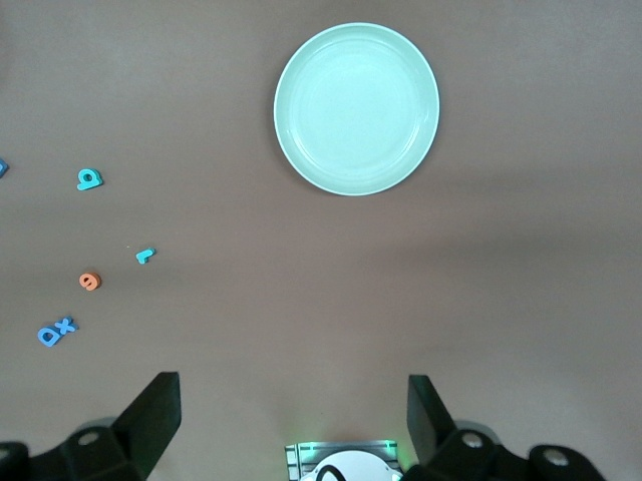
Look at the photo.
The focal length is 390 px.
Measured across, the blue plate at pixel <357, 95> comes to 20 cm.
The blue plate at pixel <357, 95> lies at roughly 48 cm from the camera.
